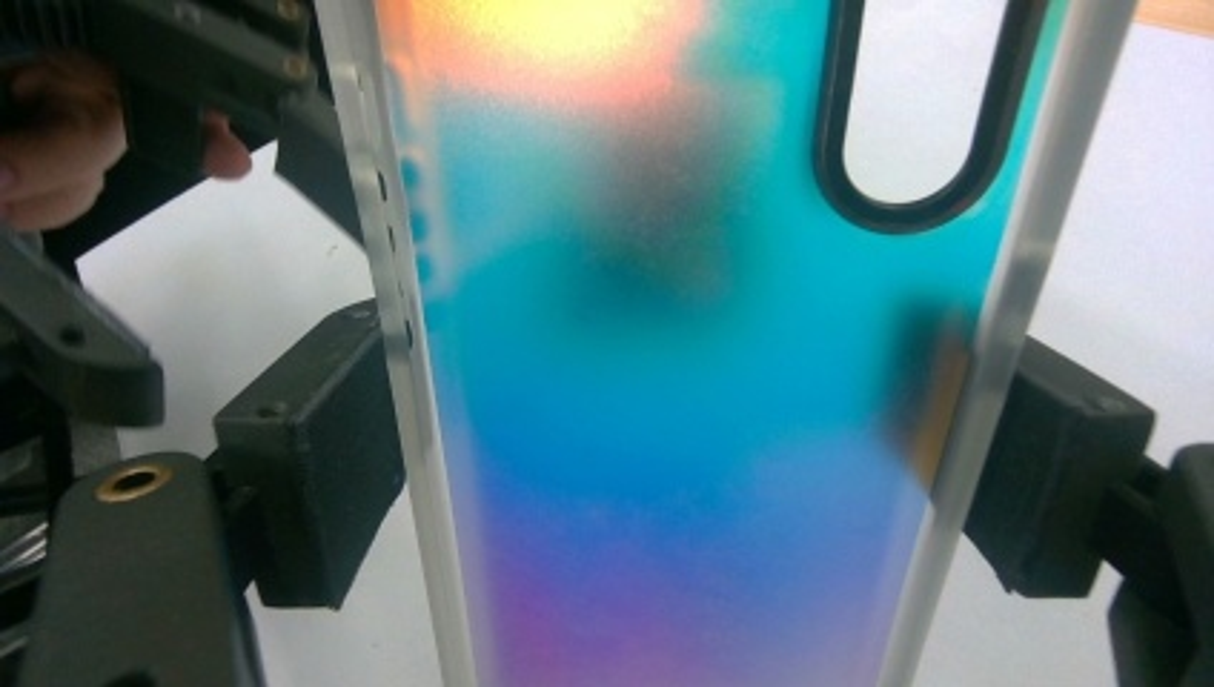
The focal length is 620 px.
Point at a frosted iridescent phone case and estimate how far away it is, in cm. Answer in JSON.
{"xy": [694, 333], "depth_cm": 7.0}
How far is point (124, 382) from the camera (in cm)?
9.7
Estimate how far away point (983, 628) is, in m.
0.167
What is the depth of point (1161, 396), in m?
0.193
